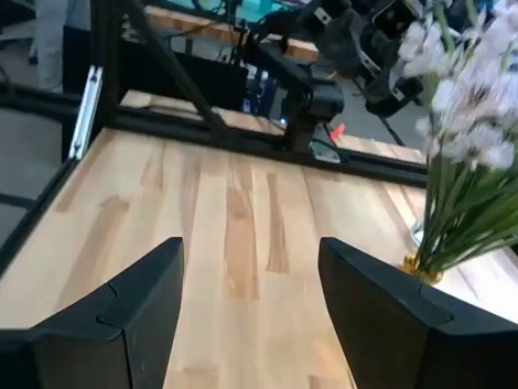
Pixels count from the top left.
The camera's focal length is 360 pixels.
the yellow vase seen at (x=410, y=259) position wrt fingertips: right: 0.158 m, then down: 0.115 m, then forward: 0.190 m
